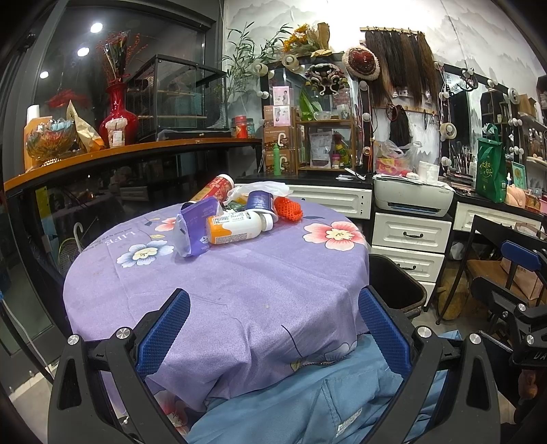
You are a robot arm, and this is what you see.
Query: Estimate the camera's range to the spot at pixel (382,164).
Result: 92.0 cm
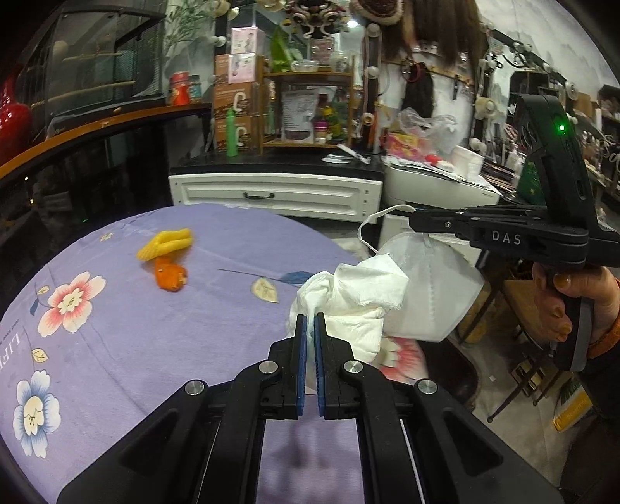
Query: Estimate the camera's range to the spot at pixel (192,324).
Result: 23.7 cm
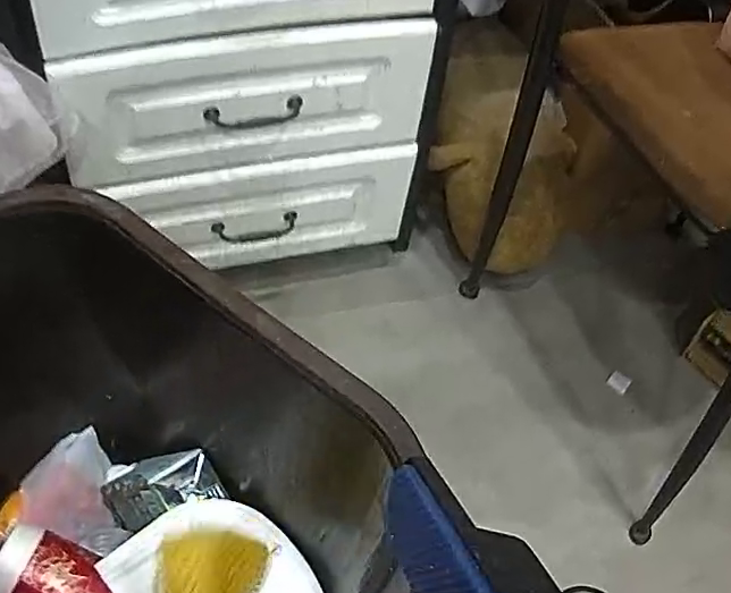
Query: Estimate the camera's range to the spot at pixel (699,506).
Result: 87.7 cm
